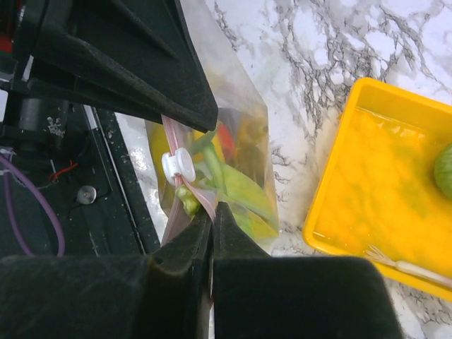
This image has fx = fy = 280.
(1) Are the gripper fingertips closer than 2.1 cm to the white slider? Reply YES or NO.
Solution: NO.
